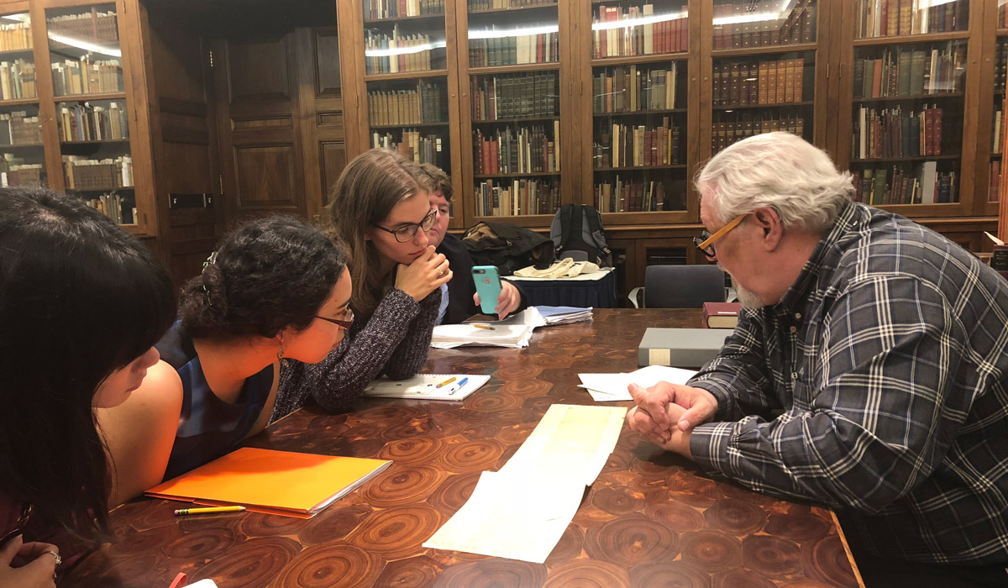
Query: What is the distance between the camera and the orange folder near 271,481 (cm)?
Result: 133.8 cm
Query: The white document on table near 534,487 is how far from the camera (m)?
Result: 1.301 m
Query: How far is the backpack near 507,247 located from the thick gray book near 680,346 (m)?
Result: 2.069 m
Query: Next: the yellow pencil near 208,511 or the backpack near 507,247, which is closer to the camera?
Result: the yellow pencil
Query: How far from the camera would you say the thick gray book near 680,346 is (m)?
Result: 1.941 m
